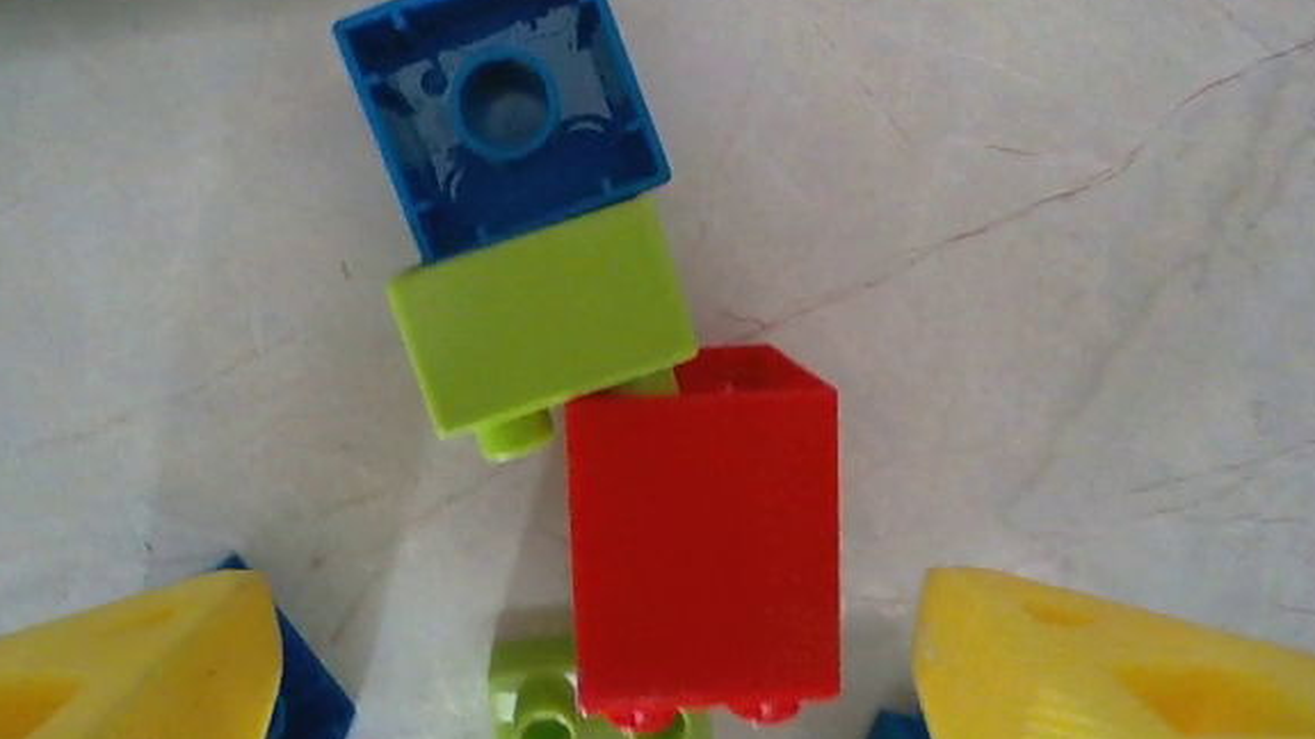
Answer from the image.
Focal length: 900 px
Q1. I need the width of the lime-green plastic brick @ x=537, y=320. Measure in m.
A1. 0.019 m

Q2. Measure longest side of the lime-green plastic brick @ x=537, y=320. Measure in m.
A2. 0.031 m

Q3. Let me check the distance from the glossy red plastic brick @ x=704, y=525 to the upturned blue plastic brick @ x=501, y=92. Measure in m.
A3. 0.057 m

